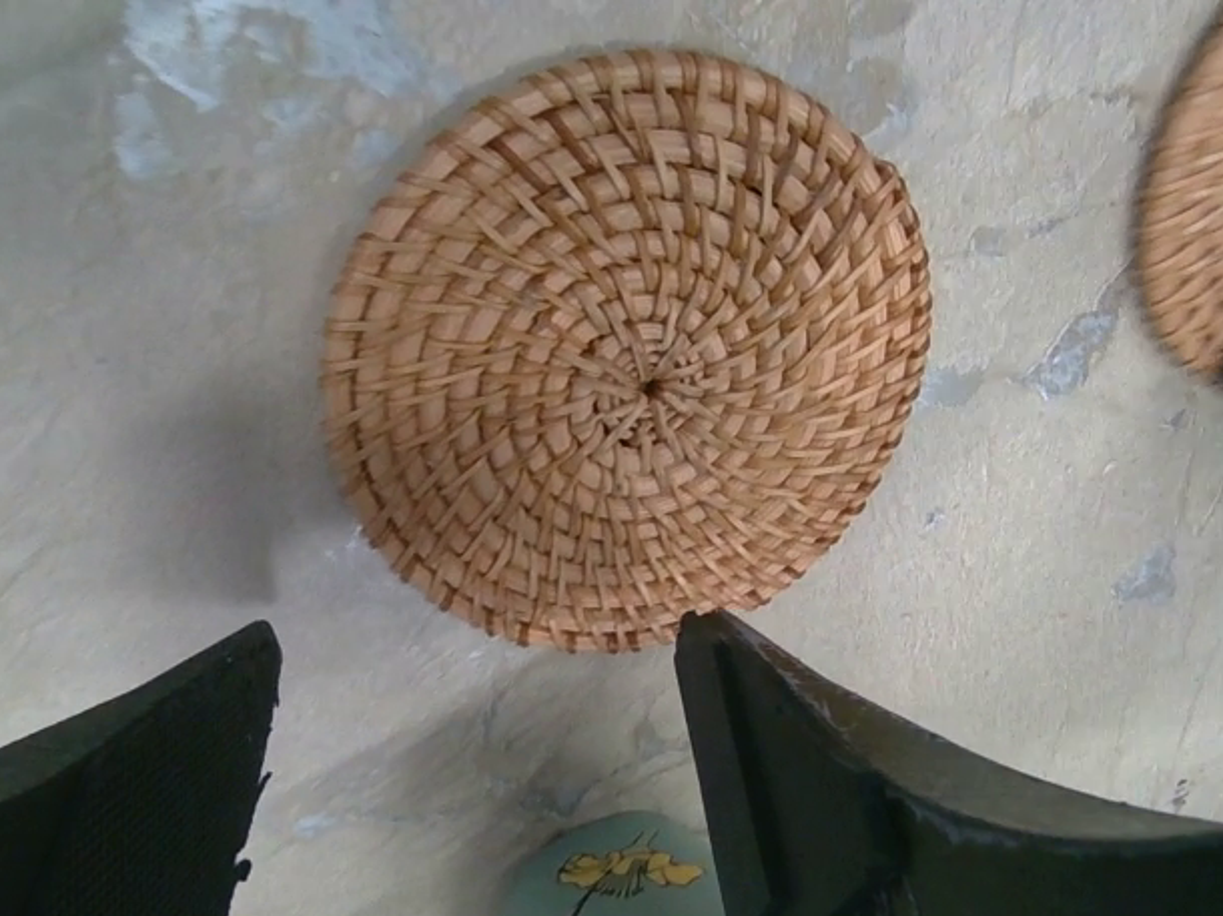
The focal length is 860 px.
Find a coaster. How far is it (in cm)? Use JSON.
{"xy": [634, 301], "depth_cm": 14.1}
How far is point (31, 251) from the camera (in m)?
0.124
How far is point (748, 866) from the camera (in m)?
0.110
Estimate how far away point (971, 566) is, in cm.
18.7
